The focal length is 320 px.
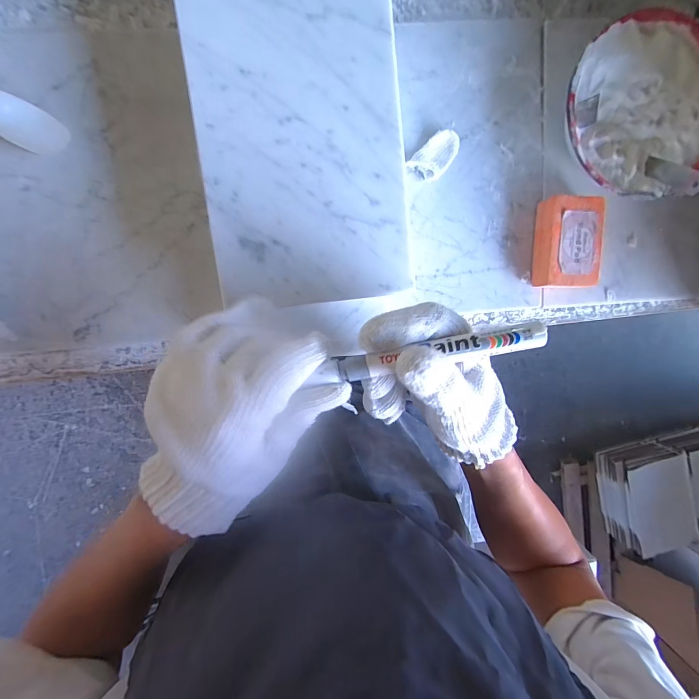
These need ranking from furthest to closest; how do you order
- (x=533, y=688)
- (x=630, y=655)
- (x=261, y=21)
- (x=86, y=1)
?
1. (x=86, y=1)
2. (x=261, y=21)
3. (x=630, y=655)
4. (x=533, y=688)

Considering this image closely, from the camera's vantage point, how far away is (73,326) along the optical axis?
347 millimetres

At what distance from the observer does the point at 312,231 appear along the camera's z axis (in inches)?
9.80

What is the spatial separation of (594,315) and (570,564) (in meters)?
0.28

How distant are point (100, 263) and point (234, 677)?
37.2 cm

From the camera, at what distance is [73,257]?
0.34 metres

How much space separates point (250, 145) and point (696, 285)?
21.43 inches

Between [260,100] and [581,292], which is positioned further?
[581,292]

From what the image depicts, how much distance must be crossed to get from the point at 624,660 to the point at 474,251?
345 millimetres

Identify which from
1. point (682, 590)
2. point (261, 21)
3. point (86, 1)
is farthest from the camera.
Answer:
point (682, 590)

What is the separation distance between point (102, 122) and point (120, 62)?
6.0cm

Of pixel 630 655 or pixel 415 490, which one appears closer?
pixel 630 655

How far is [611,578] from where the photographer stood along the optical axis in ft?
4.13

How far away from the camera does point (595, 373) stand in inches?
51.53

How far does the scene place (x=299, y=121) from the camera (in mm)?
239

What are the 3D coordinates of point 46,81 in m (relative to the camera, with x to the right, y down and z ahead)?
(-0.297, -0.263, 0.317)

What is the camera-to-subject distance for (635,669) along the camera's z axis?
18.6 centimetres

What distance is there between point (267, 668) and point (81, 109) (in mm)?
480

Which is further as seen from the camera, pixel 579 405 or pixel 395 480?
pixel 579 405

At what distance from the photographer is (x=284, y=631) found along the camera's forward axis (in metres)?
0.15

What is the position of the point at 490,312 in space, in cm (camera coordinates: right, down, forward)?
(16.8, -4.4, 38.7)

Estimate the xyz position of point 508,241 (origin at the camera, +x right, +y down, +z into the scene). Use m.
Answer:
(0.182, -0.123, 0.370)

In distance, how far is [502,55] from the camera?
0.35 meters
